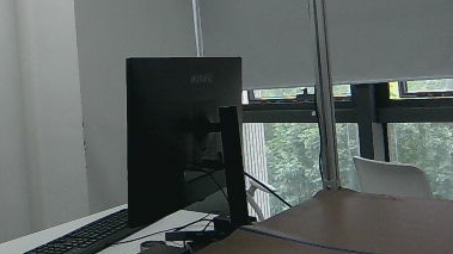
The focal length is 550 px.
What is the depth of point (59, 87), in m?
2.54
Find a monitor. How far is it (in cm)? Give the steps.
Position in the image: (183, 100)
Opposite edges: (185, 58), (187, 208)
Size in pixels = sqrt((187 - 185)^2 + (208 - 58)^2) = 150 px
Real size: about 32.1 cm
Depth = focal length * real size / size in pixels = 550 * 32.1 / 150 = 117.7 cm
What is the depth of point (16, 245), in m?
1.44
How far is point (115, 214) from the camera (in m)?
1.63
